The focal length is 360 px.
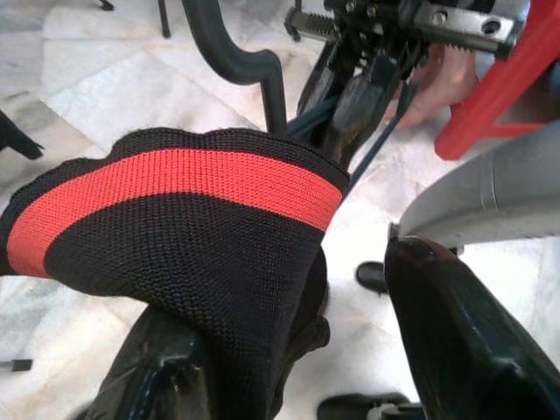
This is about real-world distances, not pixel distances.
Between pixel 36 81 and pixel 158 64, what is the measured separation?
34.8 cm

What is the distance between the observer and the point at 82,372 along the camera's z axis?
29.54 inches

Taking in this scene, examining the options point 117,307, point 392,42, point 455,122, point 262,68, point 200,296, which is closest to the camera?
point 200,296

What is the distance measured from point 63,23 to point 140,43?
25.7 cm

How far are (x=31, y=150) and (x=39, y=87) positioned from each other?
28.4 centimetres

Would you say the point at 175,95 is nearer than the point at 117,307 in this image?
No

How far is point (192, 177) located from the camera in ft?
0.237

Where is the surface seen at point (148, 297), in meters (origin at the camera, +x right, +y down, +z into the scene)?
(-0.024, 0.015, 0.063)

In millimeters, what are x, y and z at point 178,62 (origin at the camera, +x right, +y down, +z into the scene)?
(-309, -431, 1043)

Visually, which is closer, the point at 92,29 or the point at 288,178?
the point at 288,178

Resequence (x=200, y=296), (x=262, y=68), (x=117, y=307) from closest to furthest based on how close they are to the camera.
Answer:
(x=200, y=296) < (x=262, y=68) < (x=117, y=307)

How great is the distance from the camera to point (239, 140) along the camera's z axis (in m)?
0.079

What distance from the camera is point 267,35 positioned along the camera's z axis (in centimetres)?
108.8

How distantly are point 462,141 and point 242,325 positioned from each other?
3.583ft

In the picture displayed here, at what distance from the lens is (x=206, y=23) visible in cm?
8.4

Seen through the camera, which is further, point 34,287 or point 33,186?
point 34,287

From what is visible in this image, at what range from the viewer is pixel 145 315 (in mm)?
65

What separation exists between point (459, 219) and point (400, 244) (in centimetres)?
31.5

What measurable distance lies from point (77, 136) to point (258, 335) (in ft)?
3.508

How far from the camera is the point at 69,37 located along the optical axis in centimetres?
107.4

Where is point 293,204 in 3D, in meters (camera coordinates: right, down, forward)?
(0.002, -0.001, 0.082)

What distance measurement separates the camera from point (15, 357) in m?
0.765

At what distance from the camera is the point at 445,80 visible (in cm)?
86.3
